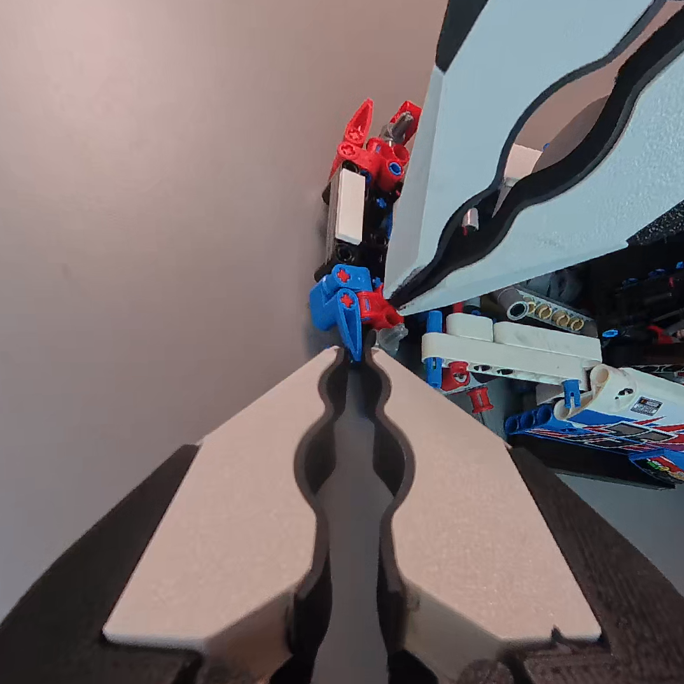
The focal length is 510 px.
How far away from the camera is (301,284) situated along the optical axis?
17.8 cm

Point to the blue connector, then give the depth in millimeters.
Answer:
(337, 303), 155 millimeters

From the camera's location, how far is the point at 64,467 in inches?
4.93

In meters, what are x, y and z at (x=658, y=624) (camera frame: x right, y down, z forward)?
(0.041, 0.037, 0.061)

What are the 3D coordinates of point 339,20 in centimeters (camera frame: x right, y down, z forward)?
(-0.1, -13.3, 23.4)

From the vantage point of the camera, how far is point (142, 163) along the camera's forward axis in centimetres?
16.6

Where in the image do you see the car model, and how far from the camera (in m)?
[672,404], 0.176 m

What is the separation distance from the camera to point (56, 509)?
121 mm

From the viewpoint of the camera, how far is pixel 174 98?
0.593 feet

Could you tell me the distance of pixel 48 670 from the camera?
0.188 feet

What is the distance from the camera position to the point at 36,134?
154 mm

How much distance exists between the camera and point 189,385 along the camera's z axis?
0.147m
